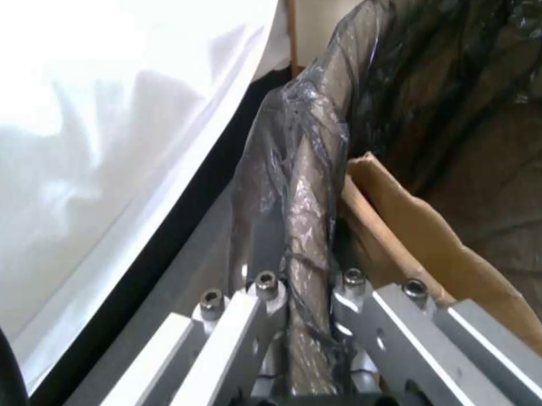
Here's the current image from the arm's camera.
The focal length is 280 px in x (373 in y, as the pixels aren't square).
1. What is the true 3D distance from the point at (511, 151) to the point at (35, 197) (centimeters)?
37.2
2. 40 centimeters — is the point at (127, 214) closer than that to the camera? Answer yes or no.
Yes
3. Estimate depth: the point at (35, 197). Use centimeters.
23.1
